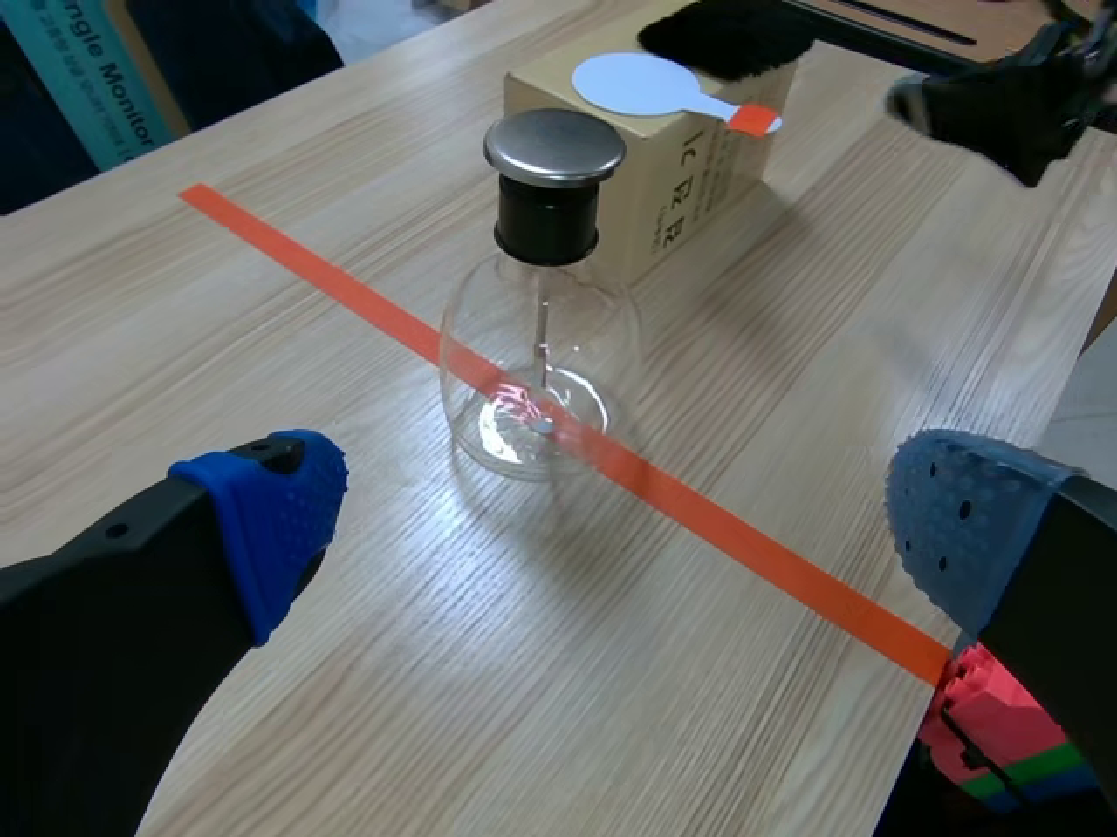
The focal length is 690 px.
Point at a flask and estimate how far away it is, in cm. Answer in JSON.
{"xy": [552, 326], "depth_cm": 27.5}
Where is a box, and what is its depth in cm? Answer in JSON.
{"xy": [688, 164], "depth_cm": 38.7}
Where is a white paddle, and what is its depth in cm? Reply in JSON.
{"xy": [622, 82], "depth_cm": 36.3}
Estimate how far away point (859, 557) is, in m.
0.31
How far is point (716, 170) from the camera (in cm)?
42.3
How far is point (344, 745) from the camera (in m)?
0.26
